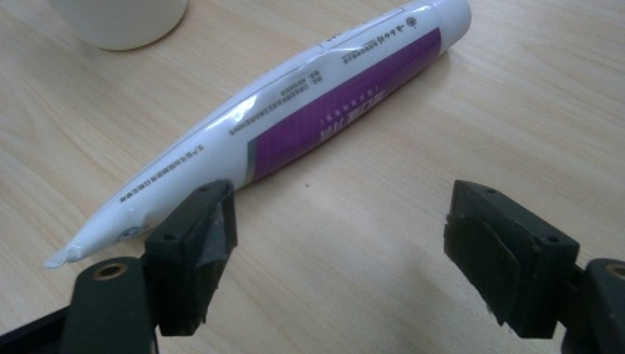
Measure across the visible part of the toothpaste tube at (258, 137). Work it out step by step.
Actual size ≈ 3.4 cm
Edges: (233, 96), (276, 168)
Size in the image = √((276 − 233)² + (168 − 96)²) = 84 px
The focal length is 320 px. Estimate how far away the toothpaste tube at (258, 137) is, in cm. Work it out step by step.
Distance = focal length × actual size / size in the image = 320 × 3.4 / 84 = 13.0 cm
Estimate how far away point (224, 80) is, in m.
0.173
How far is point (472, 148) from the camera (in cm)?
14.6
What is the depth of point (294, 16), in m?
0.192
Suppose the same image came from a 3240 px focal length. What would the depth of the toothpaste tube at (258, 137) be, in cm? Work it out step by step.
Distance = focal length × actual size / size in the image = 3240 × 3.4 / 84 = 131.1 cm
